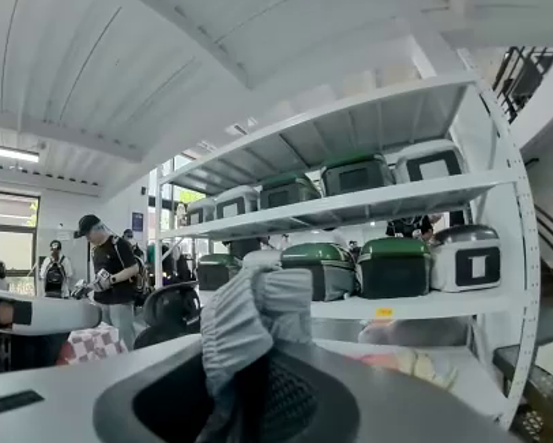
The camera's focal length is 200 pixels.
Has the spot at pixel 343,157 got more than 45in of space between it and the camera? no
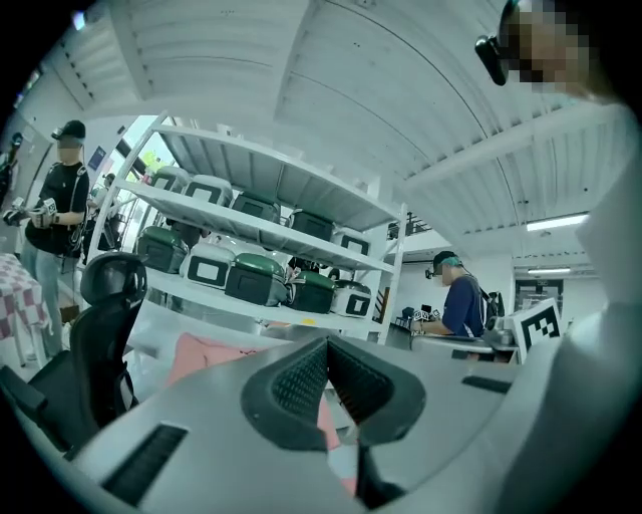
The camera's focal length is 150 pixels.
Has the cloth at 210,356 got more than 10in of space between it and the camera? yes
